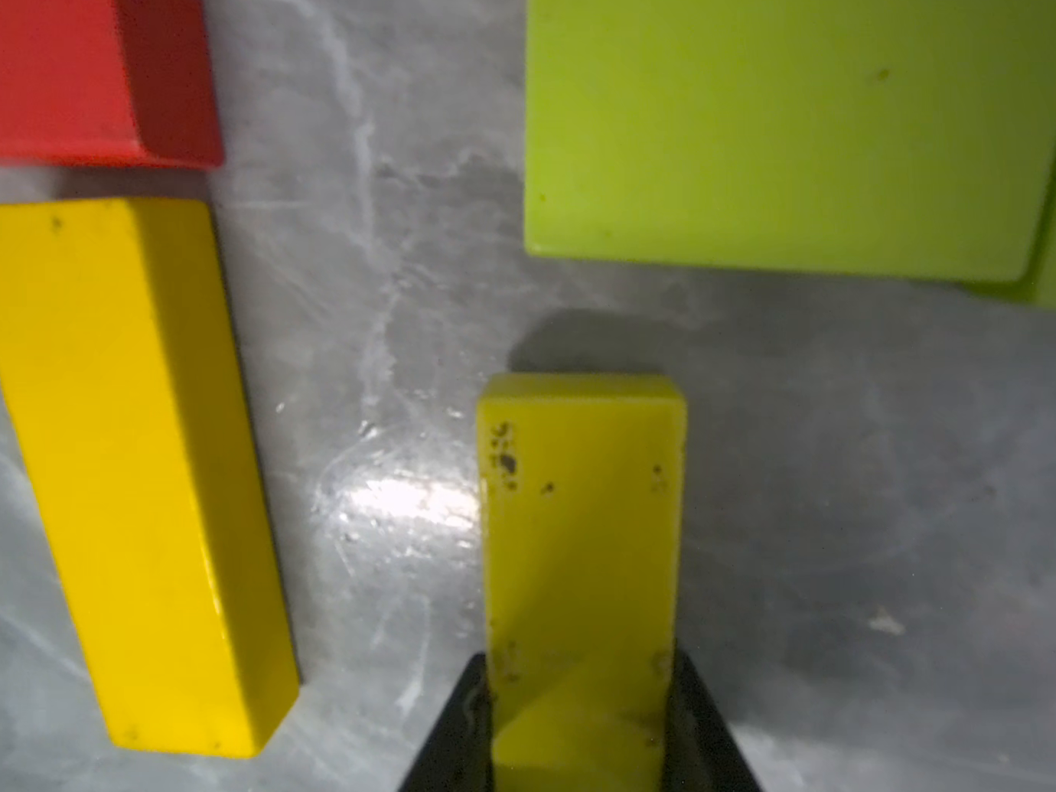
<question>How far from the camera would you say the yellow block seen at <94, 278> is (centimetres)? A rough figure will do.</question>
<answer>about 7 cm</answer>
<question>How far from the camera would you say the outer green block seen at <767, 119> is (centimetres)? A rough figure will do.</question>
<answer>about 6 cm</answer>
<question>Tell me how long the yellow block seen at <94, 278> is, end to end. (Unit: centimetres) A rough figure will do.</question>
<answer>about 9 cm</answer>
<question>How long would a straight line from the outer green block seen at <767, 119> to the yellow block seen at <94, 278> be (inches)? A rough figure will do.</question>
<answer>about 4 in</answer>
